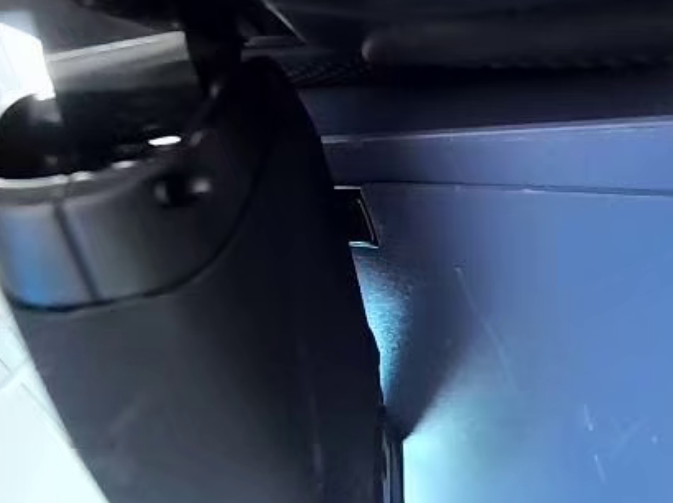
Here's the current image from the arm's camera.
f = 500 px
[request] When you look at this picture and think about how far things are from the camera, which would you say is nearer, the point at (440, 408) or the folder near (637, 370)? Return JSON.
[reply] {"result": "folder near (637, 370)"}
[request] please estimate depth for the point at (603, 201)
In cm, please. Return JSON.
[reply] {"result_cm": 6.4}
[request] The point at (379, 462): less than 4 centimetres from camera? Return JSON.
[reply] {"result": false}
